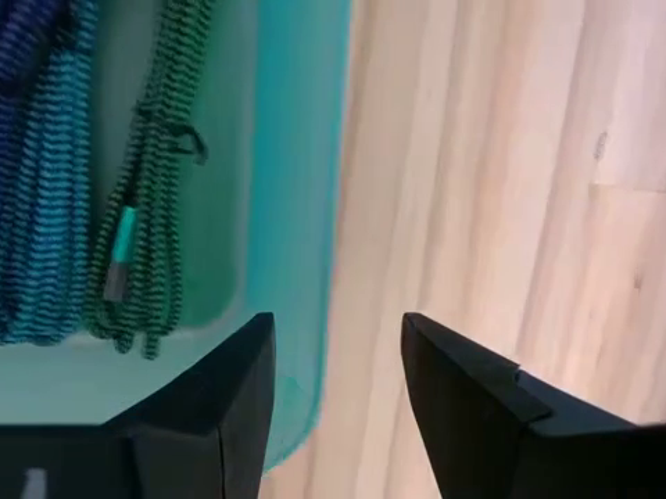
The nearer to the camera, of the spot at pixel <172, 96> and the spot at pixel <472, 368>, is the spot at pixel <472, 368>.
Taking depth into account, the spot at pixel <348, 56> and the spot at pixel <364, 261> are 2.9 in apart.
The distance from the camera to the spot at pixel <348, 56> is 6.1 in.
